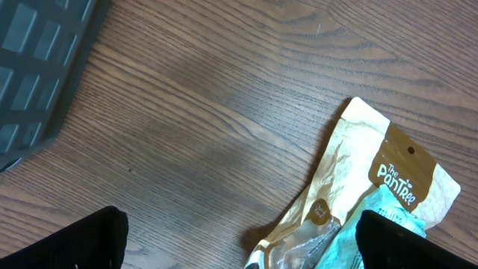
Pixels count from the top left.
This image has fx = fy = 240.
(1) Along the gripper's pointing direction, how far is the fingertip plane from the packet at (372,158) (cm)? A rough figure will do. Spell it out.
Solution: twelve centimetres
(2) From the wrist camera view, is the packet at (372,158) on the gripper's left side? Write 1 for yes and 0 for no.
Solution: 0
